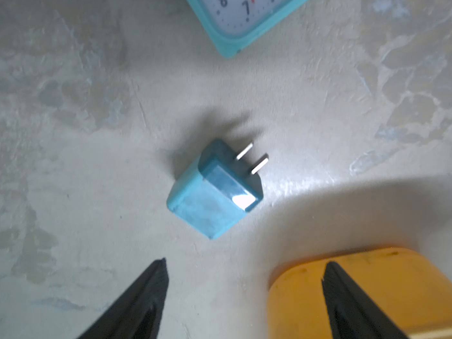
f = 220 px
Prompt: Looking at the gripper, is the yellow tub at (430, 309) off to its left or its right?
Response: Right.

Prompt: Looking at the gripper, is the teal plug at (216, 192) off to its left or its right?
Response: Left.

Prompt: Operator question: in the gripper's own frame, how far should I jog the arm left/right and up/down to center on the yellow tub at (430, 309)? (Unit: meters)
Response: Right 0.109 m, then down 0.051 m.

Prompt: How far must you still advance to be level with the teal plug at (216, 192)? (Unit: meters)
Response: 0.034 m.

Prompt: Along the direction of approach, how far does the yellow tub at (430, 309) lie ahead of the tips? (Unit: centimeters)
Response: 1.4 cm.

